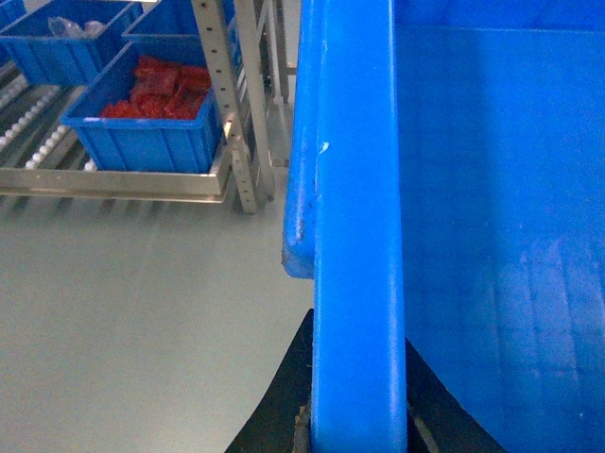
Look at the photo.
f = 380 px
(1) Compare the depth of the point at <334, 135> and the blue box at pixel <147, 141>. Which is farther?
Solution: The blue box at pixel <147, 141> is further.
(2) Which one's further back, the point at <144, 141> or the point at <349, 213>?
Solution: The point at <144, 141> is further.
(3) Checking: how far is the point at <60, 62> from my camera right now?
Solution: The depth is 138.1cm.
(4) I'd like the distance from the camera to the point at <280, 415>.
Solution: I'd estimate 6.4cm.
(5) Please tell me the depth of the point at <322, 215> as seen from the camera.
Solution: Looks like 7.1cm.
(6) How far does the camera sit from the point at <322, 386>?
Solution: Close to 6.3cm.
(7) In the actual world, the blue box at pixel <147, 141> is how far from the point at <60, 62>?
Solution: Looks like 71.8cm.
